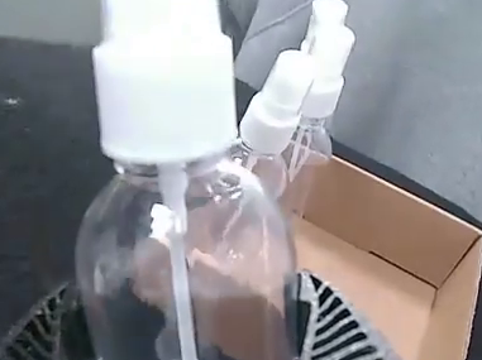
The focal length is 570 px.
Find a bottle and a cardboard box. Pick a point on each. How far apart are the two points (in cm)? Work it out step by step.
Bottle: pixel (271, 119), depth ~ 24.2 cm
Cardboard box: pixel (402, 260), depth ~ 37.4 cm
Difference in the image plane ~ 12.7 cm
Depth difference = 37.4 - 24.2 = 13.2 cm
Straight-line distance = sqrt(difference in the image plane**2 + depth difference**2) = sqrt(12.7**2 + 13.2**2) = 18.3 cm
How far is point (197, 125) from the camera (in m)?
0.100
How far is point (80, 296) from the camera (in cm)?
12.1
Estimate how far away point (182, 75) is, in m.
0.096
